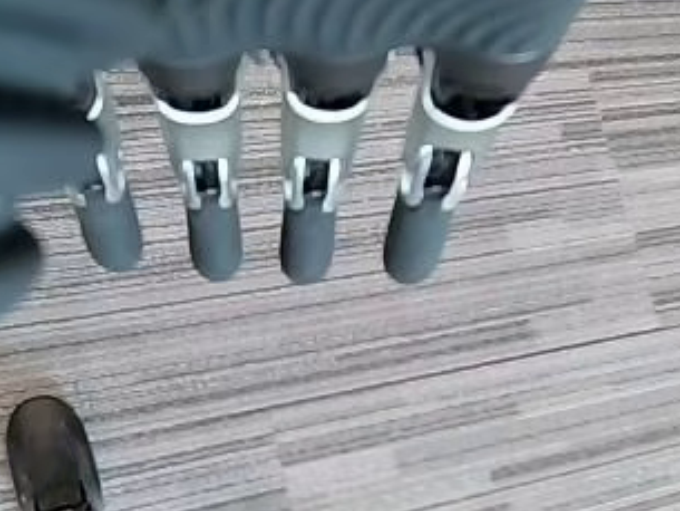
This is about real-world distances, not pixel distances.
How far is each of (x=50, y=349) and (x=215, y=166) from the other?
0.480m

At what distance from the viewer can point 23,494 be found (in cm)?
51.2

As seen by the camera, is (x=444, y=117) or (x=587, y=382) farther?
(x=587, y=382)

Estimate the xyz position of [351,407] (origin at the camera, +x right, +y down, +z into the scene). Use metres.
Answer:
(0.011, 0.142, 0.652)

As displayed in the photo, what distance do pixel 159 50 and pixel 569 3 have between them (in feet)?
0.156

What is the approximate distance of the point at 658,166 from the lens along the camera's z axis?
855mm

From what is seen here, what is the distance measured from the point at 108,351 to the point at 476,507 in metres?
0.376

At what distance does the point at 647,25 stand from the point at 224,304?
599 millimetres

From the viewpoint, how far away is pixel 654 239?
82.5cm

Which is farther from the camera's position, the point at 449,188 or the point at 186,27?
the point at 449,188

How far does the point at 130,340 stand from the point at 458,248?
340mm

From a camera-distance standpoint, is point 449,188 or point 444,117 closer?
point 444,117

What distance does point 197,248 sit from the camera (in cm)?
18.0

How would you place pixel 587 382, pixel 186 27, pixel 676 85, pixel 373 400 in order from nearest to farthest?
pixel 186 27, pixel 373 400, pixel 587 382, pixel 676 85

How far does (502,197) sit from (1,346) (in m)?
0.514

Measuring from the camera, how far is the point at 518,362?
28.58 inches

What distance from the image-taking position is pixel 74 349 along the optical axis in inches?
22.83

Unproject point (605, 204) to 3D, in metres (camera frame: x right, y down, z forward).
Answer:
(0.278, -0.049, 0.816)

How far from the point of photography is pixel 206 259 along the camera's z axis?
0.183 m

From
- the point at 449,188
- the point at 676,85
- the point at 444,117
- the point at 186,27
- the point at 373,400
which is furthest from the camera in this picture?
the point at 676,85

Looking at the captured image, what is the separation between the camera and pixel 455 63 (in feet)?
0.339

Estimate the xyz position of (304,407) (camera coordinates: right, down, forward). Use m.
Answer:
(-0.032, 0.139, 0.637)

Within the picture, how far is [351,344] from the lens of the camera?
0.670 meters
